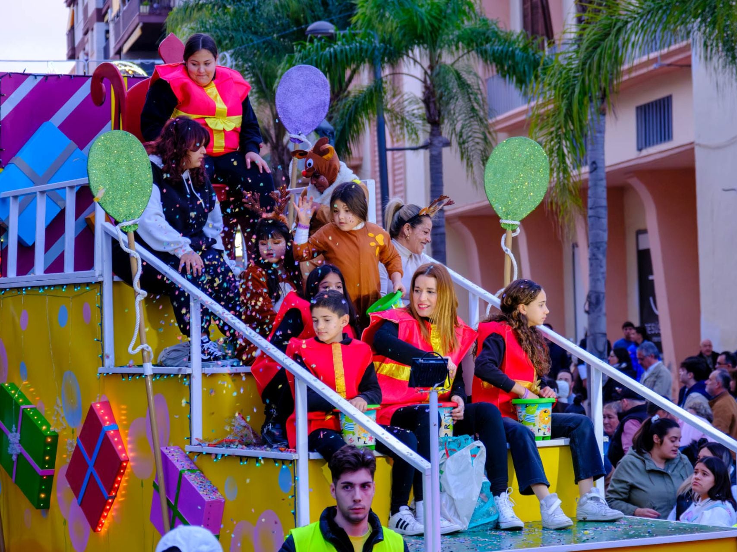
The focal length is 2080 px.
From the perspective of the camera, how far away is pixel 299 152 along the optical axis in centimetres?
1482

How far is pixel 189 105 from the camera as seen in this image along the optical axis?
14122mm

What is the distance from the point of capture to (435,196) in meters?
34.2

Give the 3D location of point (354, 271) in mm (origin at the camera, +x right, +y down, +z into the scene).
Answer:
(-86, -26, 12974)

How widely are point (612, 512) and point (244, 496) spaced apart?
2.10 m

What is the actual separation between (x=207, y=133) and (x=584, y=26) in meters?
9.49

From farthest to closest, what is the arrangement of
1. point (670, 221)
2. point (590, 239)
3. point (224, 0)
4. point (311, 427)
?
point (224, 0) → point (670, 221) → point (590, 239) → point (311, 427)

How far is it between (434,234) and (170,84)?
21357 mm

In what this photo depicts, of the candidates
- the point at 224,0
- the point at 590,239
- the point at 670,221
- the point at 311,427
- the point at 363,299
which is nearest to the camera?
the point at 311,427

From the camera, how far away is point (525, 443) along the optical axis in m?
11.5

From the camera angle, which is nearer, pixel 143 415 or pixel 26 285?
pixel 143 415

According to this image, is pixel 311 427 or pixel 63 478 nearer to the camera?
pixel 311 427

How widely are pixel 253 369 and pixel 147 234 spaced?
1552 millimetres

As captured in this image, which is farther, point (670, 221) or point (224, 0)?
point (224, 0)

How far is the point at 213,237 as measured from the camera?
1366 centimetres

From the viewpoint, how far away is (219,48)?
40.6 m

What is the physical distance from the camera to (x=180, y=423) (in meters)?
12.0

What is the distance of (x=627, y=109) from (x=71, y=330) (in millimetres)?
20693

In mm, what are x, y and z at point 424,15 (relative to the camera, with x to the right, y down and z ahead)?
(834, -3901, 31129)

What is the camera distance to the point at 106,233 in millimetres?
13120

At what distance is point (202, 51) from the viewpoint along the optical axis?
1399 centimetres

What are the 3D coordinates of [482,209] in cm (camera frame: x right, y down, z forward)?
(236, -138, 4316)

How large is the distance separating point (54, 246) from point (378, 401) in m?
5.15
